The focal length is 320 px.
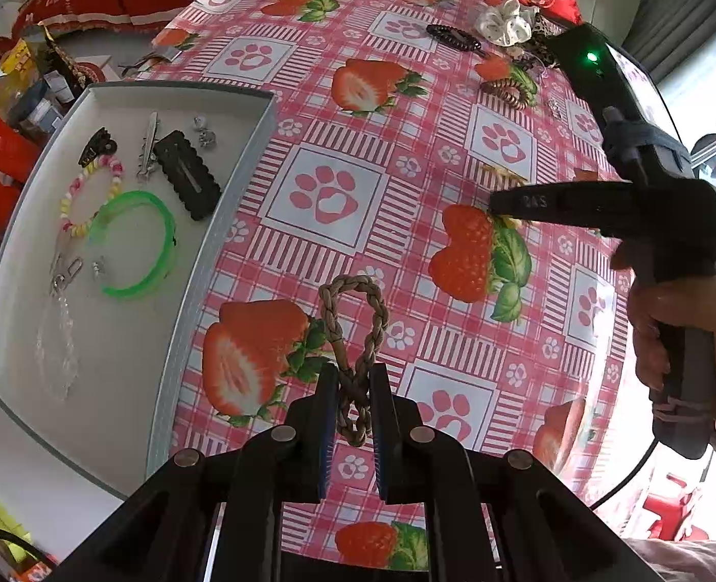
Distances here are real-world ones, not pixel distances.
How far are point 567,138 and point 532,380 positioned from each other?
267 mm

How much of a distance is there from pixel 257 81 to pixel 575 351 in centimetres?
36.3

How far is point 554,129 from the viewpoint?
266mm

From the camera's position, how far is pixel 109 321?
0.169 meters

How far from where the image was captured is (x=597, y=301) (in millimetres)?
233

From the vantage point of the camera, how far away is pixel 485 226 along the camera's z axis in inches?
8.91

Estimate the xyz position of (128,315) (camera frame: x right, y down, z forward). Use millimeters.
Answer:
(-156, 16, 172)

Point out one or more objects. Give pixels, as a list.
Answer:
- green bangle (170, 234)
- braided bracelet (333, 321)

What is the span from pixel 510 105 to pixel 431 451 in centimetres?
31.9

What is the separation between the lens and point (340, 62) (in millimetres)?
238

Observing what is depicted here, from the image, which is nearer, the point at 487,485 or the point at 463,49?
the point at 487,485

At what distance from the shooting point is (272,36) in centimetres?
23.6

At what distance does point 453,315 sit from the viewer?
0.689ft

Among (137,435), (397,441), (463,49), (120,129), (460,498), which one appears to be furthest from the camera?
(463,49)

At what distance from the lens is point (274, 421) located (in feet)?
0.601

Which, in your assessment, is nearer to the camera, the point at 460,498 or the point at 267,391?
the point at 460,498

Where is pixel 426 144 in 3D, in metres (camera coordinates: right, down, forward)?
(0.056, -0.118, 0.232)

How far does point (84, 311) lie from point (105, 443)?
0.098 meters
